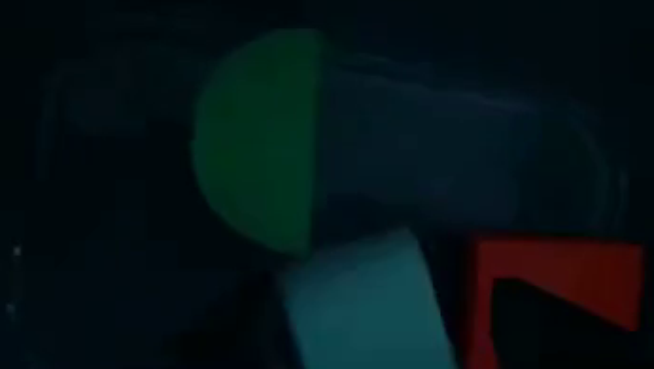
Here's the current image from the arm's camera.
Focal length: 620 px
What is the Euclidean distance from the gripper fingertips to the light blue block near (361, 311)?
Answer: 0.9 cm.
